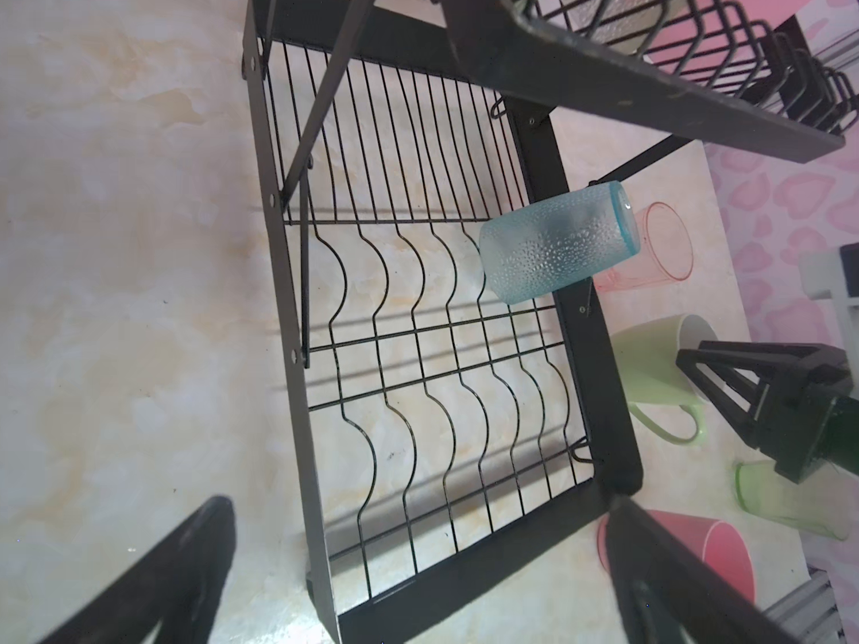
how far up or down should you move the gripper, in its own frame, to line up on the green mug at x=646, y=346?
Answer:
Down: 4.8in.
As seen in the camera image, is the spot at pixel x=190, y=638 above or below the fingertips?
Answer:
Below.
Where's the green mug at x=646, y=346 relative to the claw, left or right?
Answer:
Right.
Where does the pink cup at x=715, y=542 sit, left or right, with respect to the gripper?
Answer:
Right.
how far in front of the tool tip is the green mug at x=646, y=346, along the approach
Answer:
Around 10.1in.
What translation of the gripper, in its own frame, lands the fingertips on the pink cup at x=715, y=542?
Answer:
Right: 10.5in, then down: 9.5in, then forward: 5.8in.
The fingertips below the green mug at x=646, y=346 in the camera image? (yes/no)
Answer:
Yes.
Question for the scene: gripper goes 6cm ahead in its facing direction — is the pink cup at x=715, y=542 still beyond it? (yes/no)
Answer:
Yes.
